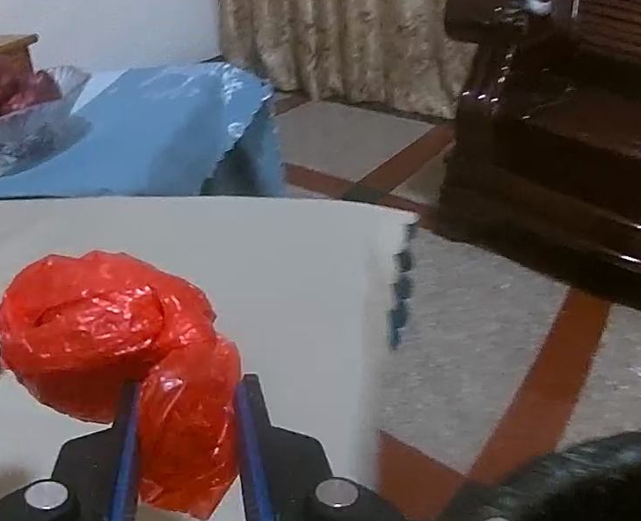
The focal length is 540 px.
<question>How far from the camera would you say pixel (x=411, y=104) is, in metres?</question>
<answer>2.185</answer>
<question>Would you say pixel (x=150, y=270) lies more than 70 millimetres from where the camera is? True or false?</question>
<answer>true</answer>
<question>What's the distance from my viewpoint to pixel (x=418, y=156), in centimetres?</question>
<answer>182.7</answer>
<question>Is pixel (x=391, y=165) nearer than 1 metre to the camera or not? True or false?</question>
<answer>false</answer>
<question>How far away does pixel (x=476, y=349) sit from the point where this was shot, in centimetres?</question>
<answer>106.2</answer>
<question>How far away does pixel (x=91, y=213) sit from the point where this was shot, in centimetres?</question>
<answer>52.7</answer>
